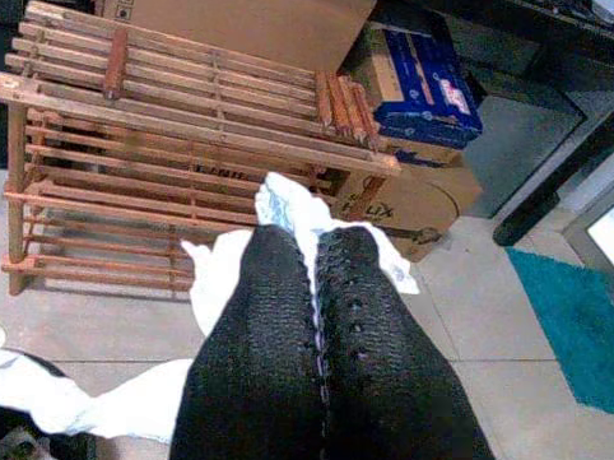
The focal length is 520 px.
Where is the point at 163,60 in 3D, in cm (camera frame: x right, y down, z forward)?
(-22.9, -27.1, 78.8)

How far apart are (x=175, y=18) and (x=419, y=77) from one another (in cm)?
53.1

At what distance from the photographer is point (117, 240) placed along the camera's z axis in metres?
1.05

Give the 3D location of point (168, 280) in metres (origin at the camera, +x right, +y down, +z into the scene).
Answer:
(-0.276, 0.100, 1.006)

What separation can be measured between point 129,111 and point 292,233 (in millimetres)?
661

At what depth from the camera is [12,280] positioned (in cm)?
87.6

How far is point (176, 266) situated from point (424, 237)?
627 mm

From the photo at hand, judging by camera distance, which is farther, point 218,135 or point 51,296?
point 51,296

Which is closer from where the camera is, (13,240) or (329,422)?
(329,422)

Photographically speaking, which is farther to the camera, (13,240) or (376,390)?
(13,240)

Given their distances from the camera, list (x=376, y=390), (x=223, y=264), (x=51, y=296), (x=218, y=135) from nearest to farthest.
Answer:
(x=376, y=390) → (x=223, y=264) → (x=218, y=135) → (x=51, y=296)

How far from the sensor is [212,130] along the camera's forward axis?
72.0cm

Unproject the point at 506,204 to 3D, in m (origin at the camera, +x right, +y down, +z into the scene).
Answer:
(0.620, -0.083, 1.647)

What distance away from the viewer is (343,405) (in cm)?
6.3

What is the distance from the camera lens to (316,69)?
1.03m

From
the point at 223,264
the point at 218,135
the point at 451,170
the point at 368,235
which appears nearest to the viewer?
the point at 368,235

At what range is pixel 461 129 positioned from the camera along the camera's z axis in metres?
1.11

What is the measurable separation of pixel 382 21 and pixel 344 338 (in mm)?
1192

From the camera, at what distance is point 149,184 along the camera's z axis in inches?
33.70

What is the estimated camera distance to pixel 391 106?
1.03 metres

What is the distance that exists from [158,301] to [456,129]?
0.72 m

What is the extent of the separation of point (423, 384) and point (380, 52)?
3.656ft

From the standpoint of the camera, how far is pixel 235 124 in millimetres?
751
